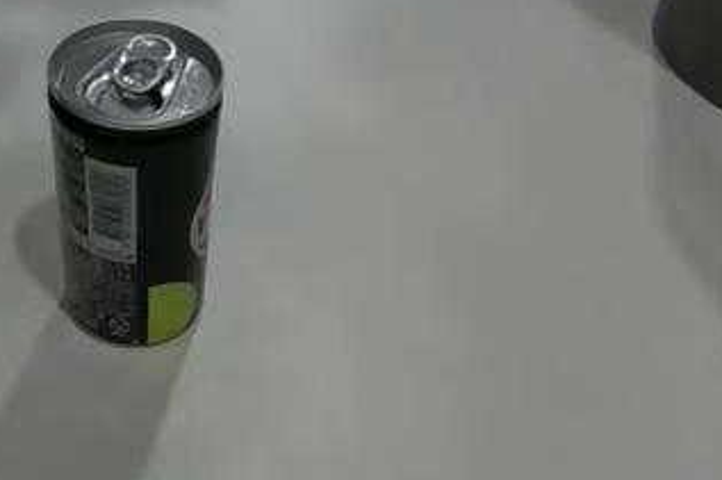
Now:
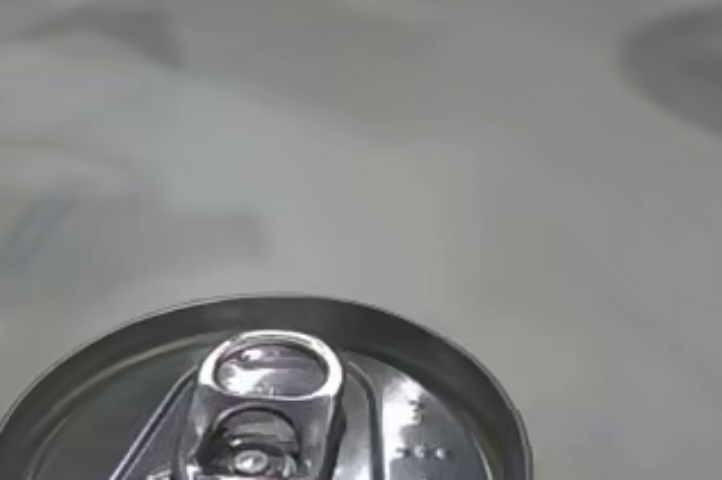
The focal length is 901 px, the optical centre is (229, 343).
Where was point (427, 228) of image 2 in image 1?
[330, 9]
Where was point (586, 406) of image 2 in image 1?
[368, 135]
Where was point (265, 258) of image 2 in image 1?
[219, 4]
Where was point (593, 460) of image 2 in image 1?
[355, 162]
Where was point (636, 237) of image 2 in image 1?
[458, 47]
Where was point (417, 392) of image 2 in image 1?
[197, 66]
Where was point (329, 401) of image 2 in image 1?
[167, 61]
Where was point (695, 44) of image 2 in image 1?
out of view
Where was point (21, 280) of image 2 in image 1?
out of view
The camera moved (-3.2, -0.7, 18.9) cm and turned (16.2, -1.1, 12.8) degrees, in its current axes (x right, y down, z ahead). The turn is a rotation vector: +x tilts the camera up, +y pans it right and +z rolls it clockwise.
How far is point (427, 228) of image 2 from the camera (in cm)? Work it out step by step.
Match in image 1: (330, 9)
Lens distortion: small
Corrected for the turn = (330, 9) rotated by (-16.2, 1.1, -12.8) degrees = (296, 261)
Disparity in x = 296 − 427 = -131 px
Pixels from centre = 296 − 229 = 67 px
Depth = (focal length × move right − pixels from centre × move ahead) / disparity = (901 × (-3.2) − 67 × 18.9) / (-131) = (-2883.2 − 1266.3) / (-131) = -4149.5 / (-131) = 31.7 cm
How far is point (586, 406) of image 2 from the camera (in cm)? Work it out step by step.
Match in image 1: (368, 135)
Lens distortion: small
Corrected for the turn = (368, 135) rotated by (-16.2, 1.1, -12.8) degrees = (361, 364)
Disparity in x = 361 − 586 = -225 px
Pixels from centre = 361 − 229 = 132 px
Depth = (focal length × move right − pixels from centre × move ahead) / disparity = (901 × (-3.2) − 132 × 18.9) / (-225) = (-2883.2 − 2494.8) / (-225) = -5378 / (-225) = 23.9 cm
